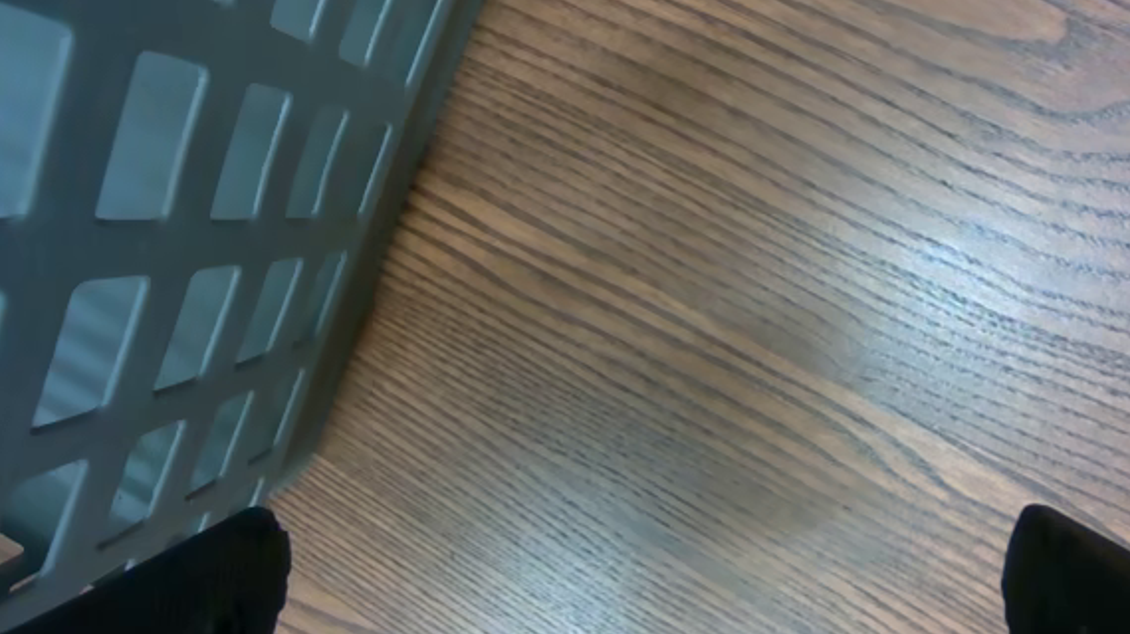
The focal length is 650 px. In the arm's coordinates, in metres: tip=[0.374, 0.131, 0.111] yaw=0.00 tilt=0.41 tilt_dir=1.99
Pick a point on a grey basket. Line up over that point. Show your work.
Grey basket: at (219, 88)
Going straight down, the gripper lands at: (691, 391)
Offset right in the image ≈ -0.084 m
Offset up in the image ≈ 0.075 m
Image right, in the arm's axes = (cos(yaw), sin(yaw)) = (cos(0.00), sin(0.00)) = (1.000, 0.000)
Image up, in the arm's axes = (-sin(yaw), cos(yaw)) = (0.000, 1.000)
Move = offset right × image right + offset up × image up = -0.084 × (1.000, 0.000) + 0.075 × (0.000, 1.000) = (-0.084, 0.075) m
New position = tip + move = (0.374, 0.131) + (-0.084, 0.075) = (0.290, 0.206) m
Distance to move = √((-0.084)² + 0.075²) = 0.113 m
Lined up already (within 0.02 m)? 0.113 ≥ 0.02, so no
